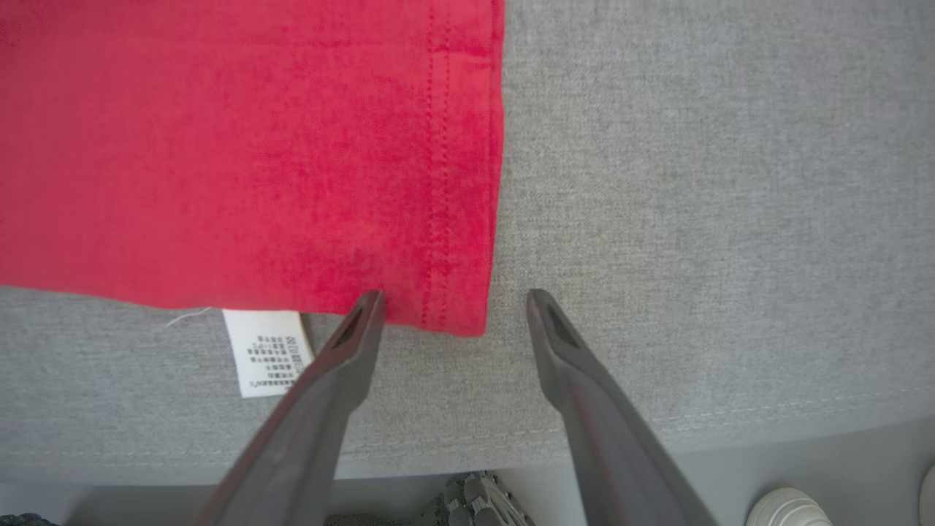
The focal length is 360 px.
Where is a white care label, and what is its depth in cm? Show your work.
Location: (266, 351)
Opposite edges: (233, 356), (308, 339)
Apparent size = sqrt((308 - 233)^2 + (356 - 339)^2) = 77 px
True size ≈ 2.4 cm
Distance from the camera = focal length * true size / apparent size = 360 * 2.4 / 77 = 11.2 cm
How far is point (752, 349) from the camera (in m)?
0.12
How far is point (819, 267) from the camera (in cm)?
11.5
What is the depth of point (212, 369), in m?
0.11
